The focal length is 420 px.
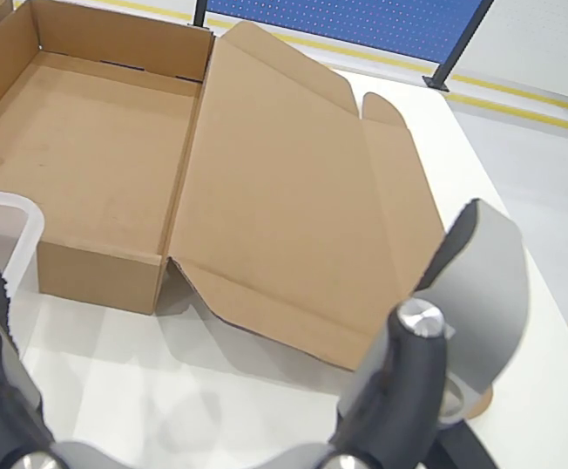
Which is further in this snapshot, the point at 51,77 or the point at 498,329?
the point at 51,77

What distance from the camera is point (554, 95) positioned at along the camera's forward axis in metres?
2.785

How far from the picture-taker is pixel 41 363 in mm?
246

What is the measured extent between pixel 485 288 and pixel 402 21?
8.563ft

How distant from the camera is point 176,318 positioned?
0.297 meters

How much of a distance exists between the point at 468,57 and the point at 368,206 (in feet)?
8.222

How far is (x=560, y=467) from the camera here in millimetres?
326

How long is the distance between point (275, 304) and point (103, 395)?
0.123m

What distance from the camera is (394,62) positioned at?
252.5cm

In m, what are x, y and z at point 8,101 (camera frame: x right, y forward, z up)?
(-0.279, 0.374, 0.136)

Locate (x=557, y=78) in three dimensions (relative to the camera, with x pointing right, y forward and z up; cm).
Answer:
(157.2, 262.8, 90.5)

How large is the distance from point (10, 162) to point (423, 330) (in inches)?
14.56

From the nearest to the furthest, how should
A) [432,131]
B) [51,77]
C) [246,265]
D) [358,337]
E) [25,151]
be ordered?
[246,265] < [358,337] < [25,151] < [51,77] < [432,131]

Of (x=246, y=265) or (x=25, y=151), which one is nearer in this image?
(x=246, y=265)

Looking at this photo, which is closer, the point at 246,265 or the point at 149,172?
the point at 246,265

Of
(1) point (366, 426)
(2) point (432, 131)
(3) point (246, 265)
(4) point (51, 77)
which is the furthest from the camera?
(2) point (432, 131)

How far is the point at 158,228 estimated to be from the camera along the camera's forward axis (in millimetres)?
338

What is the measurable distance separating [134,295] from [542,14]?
2788 millimetres

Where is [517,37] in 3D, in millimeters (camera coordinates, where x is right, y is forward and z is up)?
(1271, 2432, 1069)

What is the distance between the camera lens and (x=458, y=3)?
2.277 m

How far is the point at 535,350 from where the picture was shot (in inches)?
15.24

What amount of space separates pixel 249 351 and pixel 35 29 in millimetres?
426

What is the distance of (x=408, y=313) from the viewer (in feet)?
0.285
